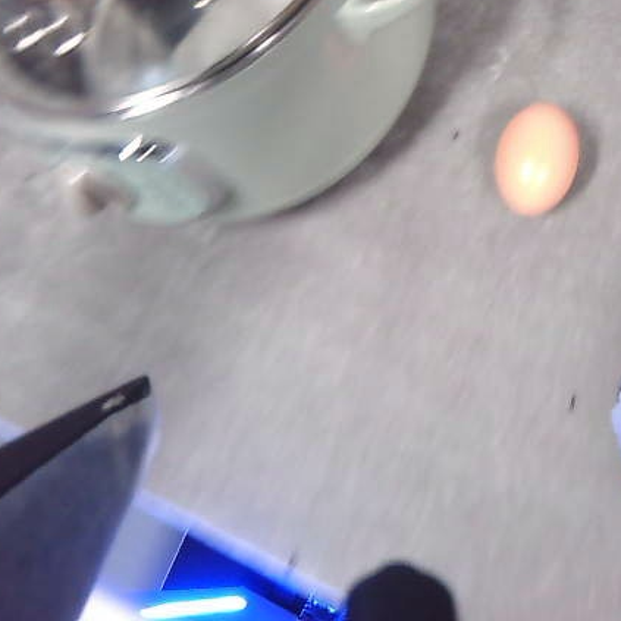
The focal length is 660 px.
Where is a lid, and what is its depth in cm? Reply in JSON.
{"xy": [99, 15], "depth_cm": 41.9}
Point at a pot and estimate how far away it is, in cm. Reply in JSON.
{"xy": [307, 52], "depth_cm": 28.7}
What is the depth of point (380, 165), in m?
0.401
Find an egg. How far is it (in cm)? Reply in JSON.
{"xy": [539, 144], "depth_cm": 34.0}
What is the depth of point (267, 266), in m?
0.398
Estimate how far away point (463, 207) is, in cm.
38.0
